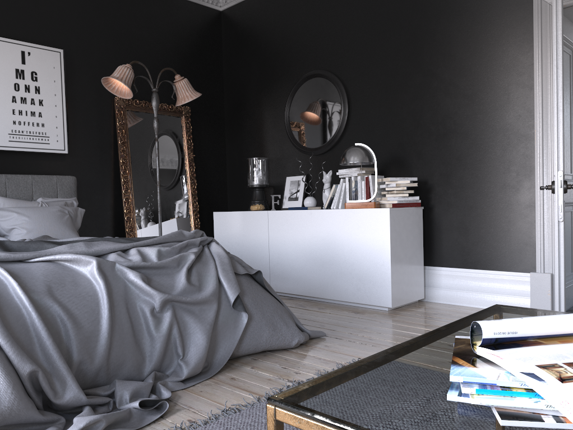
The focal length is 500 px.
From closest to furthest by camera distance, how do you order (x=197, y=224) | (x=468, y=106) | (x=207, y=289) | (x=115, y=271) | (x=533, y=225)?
1. (x=115, y=271)
2. (x=207, y=289)
3. (x=533, y=225)
4. (x=468, y=106)
5. (x=197, y=224)

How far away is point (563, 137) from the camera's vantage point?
115 inches

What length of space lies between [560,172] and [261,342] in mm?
2039

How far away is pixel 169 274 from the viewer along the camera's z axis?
2.90 meters

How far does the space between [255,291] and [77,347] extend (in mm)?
1191

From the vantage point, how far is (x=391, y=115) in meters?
4.87

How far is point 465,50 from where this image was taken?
4.34 m

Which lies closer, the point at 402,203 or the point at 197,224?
the point at 402,203

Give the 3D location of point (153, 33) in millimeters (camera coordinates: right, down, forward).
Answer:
(-1566, -2125, 5889)

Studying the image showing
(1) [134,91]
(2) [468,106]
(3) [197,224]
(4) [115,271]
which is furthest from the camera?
(3) [197,224]

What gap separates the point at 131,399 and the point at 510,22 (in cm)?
393

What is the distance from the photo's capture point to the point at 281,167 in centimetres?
594

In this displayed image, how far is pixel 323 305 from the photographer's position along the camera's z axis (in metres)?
4.57

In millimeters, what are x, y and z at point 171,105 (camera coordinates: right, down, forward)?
(-1379, -1311, 6007)

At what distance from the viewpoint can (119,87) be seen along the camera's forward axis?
4.95m

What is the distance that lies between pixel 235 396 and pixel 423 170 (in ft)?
9.83

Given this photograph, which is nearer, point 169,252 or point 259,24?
point 169,252

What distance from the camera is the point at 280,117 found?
234 inches

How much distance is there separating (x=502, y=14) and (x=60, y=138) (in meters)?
4.25

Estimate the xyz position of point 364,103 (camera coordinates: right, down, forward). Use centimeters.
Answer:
(80, -114, 508)

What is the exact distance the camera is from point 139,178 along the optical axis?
5626 millimetres

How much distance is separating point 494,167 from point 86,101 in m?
4.11

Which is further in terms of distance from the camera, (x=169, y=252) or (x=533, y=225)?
(x=533, y=225)
